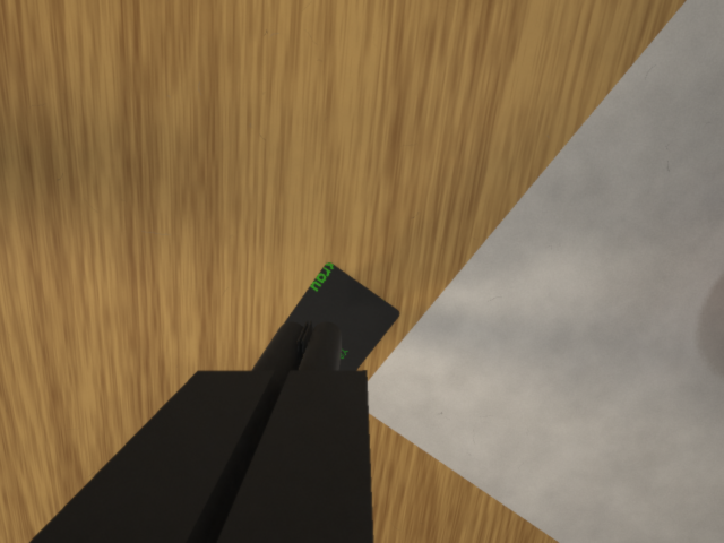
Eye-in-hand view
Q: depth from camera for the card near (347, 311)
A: around 0.151 m
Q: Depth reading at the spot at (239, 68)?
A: around 0.131 m
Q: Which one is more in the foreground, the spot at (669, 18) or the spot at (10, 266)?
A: the spot at (669, 18)
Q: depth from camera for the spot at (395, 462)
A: around 0.170 m
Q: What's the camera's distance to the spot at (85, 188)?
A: around 0.143 m
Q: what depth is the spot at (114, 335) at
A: around 0.159 m
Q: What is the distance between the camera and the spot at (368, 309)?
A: around 0.151 m
